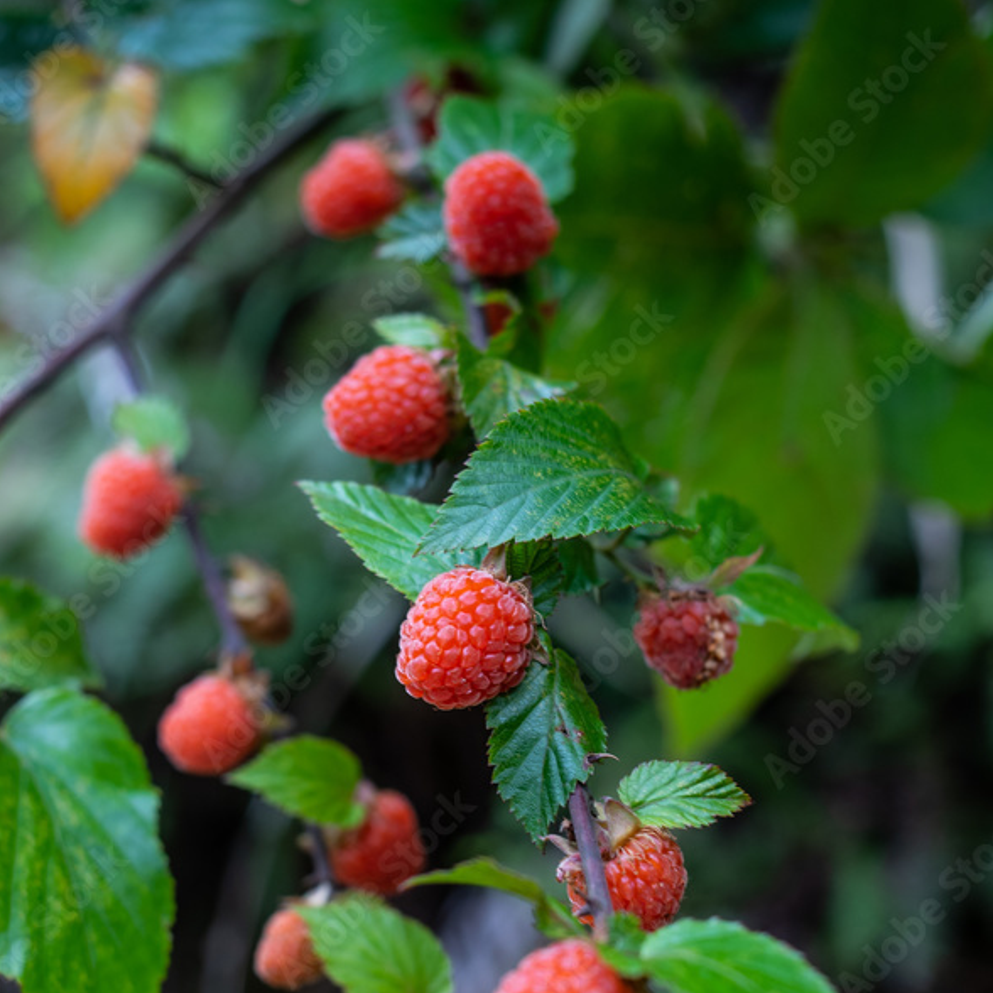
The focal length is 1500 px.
**Question:** How far away does the yellowing leaf near (90,127) sit from the point where this was shot (millimeters)? Answer in a sentence.
**Answer:** From the lens, the yellowing leaf near (90,127) is about 247 mm away.

**Question:** Not the pixel distance, the real one: how far is the yellowing leaf near (90,127) from the green serrated leaf near (63,868) (millimeters)? Answer in a sentence.
**Answer:** The green serrated leaf near (63,868) lies at a distance from the yellowing leaf near (90,127) of about 129 mm.

**Question:** depth from camera for point (632,858)
In millimeters, please. Answer in a sentence.
**Answer:** Point (632,858) is at a depth of 145 mm.

